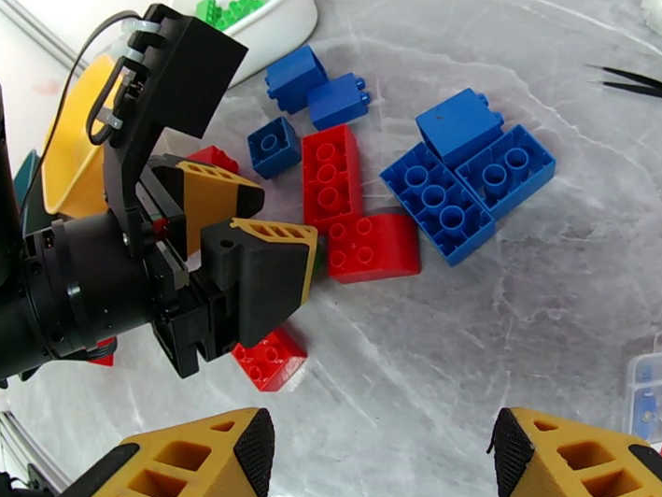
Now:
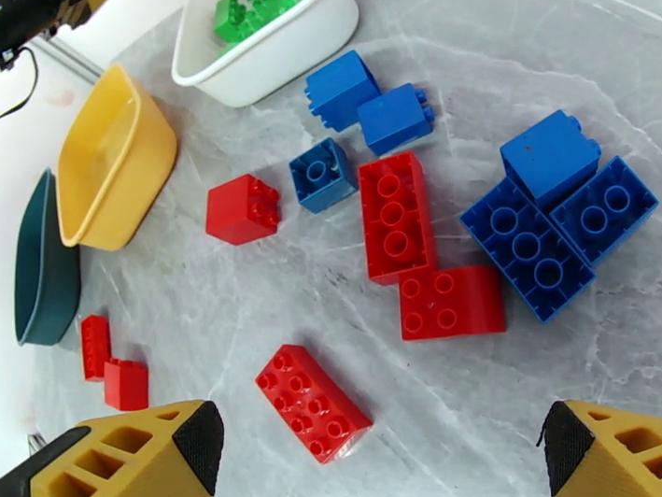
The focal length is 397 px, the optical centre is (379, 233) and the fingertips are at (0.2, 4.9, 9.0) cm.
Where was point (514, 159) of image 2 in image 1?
[426, 126]
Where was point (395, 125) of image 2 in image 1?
[336, 106]
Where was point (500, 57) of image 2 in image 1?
[432, 51]
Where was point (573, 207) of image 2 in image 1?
[476, 165]
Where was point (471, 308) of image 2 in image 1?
[386, 248]
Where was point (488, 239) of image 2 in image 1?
[404, 192]
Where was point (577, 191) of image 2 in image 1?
[480, 152]
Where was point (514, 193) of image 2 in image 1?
[426, 155]
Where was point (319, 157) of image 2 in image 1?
[272, 131]
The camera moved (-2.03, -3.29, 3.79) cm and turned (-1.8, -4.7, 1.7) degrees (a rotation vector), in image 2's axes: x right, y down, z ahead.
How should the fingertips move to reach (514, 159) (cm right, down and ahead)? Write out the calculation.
Same point in image 1: (426, 126)
Lens distortion: too large to triangulate
Depth by eye ~ 17.1 cm
Right of the camera ~ 6.2 cm
Down from the camera ~ -3.4 cm
From the fingertips = (right, down, depth) - fingertips = (6.2, -3.4, 17.1) - (0.2, 4.9, 9.0) = (6.0, -8.3, 8.1) cm
If I closed now, would that point be between the fingertips? no
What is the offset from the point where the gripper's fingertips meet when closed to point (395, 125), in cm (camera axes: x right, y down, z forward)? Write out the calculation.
Same point in image 1: (336, 106)
Lens distortion: small, but there's too little parallax to triangulate reliably
Depth by eye ~ 22.3 cm
Right of the camera = (x - centre x) * depth / focal length = (395 - 379) * 22.3 / 397 = 0.9 cm
Down from the camera = (y - centre y) * depth / focal length = (125 - 233) * 22.3 / 397 = -6.1 cm
From the fingertips = (right, down, depth) - fingertips = (0.9, -6.1, 22.3) - (0.2, 4.9, 9.0) = (0.7, -11.0, 13.3) cm
If I closed now, would that point be between the fingertips? no
